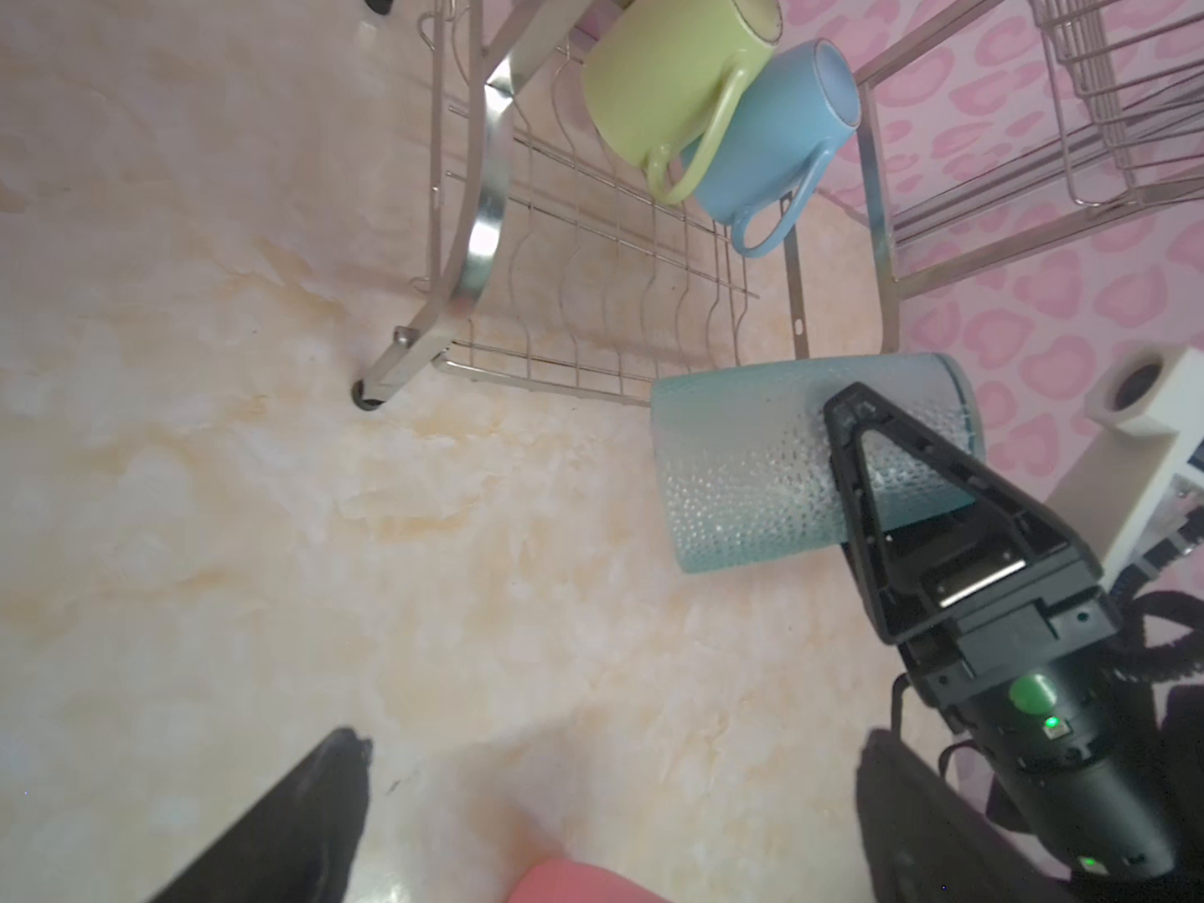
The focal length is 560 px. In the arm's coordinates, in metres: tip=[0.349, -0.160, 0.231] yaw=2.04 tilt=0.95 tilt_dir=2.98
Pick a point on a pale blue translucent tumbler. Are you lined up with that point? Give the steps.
Pale blue translucent tumbler: at (746, 469)
Where the gripper would land, going straight down: (290, 657)
Offset right in the image ≈ 0.103 m
Offset up in the image ≈ 0.067 m
Image right, in the arm's axes = (cos(yaw), sin(yaw)) = (cos(2.04), sin(2.04)) = (-0.452, 0.892)
Image up, in the arm's axes = (-sin(yaw), cos(yaw)) = (-0.892, -0.452)
Move = offset right × image right + offset up × image up = 0.103 × (-0.452, 0.892) + 0.067 × (-0.892, -0.452) = (-0.106, 0.062) m
Goal = tip + move = (0.349, -0.160) + (-0.106, 0.062) = (0.243, -0.098) m
Distance to move = √((-0.106)² + 0.062²) = 0.123 m
Lined up (within 0.02 m)? 0.123 ≥ 0.02, so no
